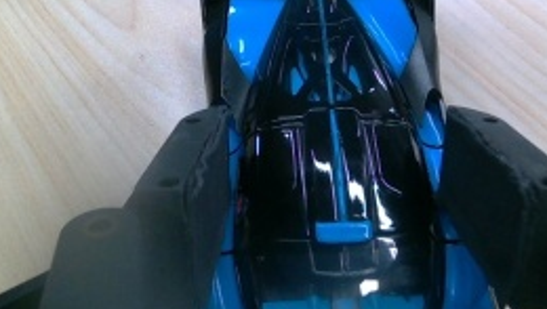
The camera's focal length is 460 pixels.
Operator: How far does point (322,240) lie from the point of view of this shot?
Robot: 83 mm.
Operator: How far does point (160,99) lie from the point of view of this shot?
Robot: 150 mm.
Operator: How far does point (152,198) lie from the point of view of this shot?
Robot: 65 mm.
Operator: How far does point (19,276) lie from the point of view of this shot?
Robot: 127 mm.
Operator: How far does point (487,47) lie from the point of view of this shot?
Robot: 153 mm.
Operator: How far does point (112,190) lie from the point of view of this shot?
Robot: 136 mm.
